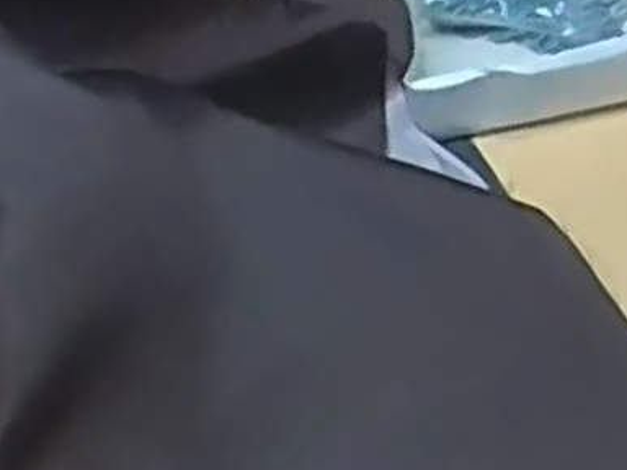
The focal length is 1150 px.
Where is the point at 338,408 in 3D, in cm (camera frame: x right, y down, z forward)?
(0.9, 5.9, 39.5)

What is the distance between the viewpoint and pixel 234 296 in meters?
0.410

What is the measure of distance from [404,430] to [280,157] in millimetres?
130

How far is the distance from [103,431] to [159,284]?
5.7 centimetres

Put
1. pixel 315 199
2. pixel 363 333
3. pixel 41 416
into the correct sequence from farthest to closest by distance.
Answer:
1. pixel 315 199
2. pixel 363 333
3. pixel 41 416

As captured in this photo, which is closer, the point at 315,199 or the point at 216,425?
the point at 216,425

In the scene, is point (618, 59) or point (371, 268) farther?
point (618, 59)

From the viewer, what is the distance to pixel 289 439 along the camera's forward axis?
38.3 centimetres

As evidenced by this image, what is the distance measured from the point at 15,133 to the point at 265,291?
101mm

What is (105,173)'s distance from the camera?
0.420m

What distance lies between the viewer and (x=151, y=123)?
1.507 ft

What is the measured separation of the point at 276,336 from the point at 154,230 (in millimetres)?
56

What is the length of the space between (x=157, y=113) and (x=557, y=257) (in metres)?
0.167

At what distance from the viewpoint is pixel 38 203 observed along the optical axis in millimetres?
396

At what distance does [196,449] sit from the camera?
370 mm

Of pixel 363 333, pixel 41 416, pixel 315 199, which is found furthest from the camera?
pixel 315 199

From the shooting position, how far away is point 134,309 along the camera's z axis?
15.18 inches

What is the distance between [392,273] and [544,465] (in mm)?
91

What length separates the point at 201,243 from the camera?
0.419 metres

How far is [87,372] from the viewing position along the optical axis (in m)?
0.366

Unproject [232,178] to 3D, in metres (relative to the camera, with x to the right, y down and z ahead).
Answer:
(-0.030, -0.022, 0.451)

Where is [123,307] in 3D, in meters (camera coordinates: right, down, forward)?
(-0.059, 0.023, 0.385)

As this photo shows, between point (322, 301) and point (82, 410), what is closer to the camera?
point (82, 410)
